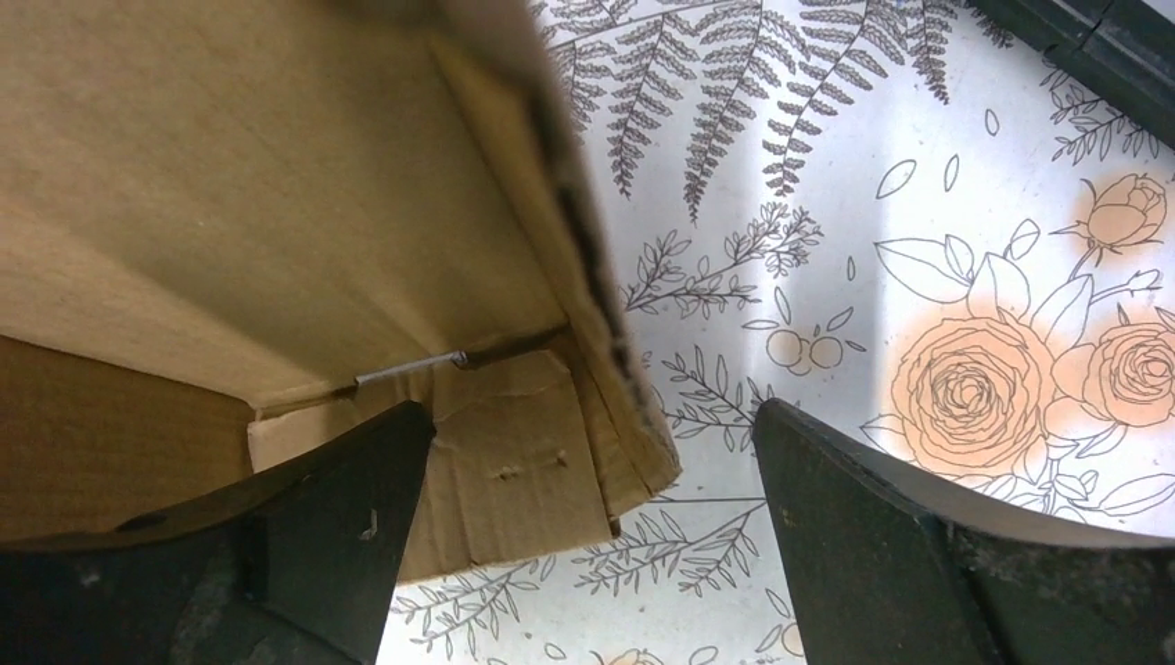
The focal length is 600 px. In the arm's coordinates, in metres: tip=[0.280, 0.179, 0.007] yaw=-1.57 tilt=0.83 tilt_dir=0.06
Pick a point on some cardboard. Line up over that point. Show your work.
Cardboard: at (234, 214)
Going straight down, the gripper lands at: (589, 412)
Offset right in the image: about -0.044 m
Offset up in the image: about 0.039 m
Image right, in the arm's axes = (cos(yaw), sin(yaw)) = (cos(-1.57), sin(-1.57)) = (0.001, -1.000)
Image up, in the arm's axes = (-sin(yaw), cos(yaw)) = (1.000, 0.001)
Move = offset right * image right + offset up * image up = -0.044 * (0.001, -1.000) + 0.039 * (1.000, 0.001) = (0.039, 0.044) m
Target = tip + move = (0.280, 0.179) + (0.039, 0.044) = (0.319, 0.223) m
Length of the move = sqrt(0.039^2 + 0.044^2) = 0.059 m
Lined up before the move (within 0.02 m)? 0.059 >= 0.02, so no
